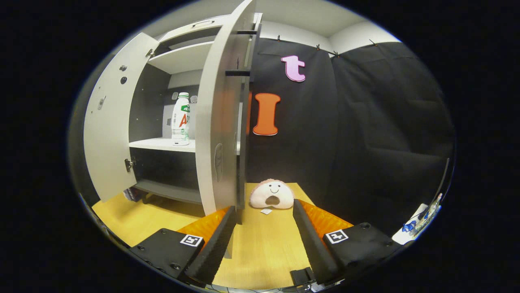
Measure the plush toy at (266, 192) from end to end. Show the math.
Physical span ~ 20.7 cm
Endpoints: (251, 192), (294, 194)
Apparent span = sqrt((294 - 251)**2 + (194 - 192)**2) = 43 px
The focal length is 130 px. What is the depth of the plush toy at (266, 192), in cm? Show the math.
Distance from the camera = focal length * physical span / apparent span = 130 * 20.7 / 43 = 62.6 cm
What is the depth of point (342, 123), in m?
0.863
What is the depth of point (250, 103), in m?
0.391
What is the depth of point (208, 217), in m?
0.107
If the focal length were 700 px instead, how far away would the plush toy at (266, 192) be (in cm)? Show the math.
Distance from the camera = focal length * physical span / apparent span = 700 * 20.7 / 43 = 337.0 cm
